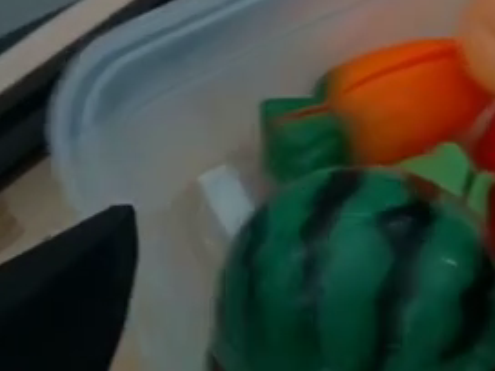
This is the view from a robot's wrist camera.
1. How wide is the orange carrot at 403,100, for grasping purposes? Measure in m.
0.040 metres.
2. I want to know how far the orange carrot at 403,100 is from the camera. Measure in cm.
17.5 centimetres.
